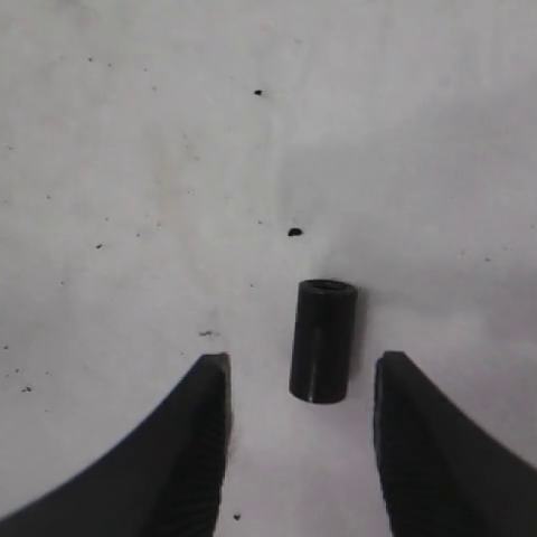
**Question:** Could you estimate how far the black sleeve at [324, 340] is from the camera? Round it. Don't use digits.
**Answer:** six inches

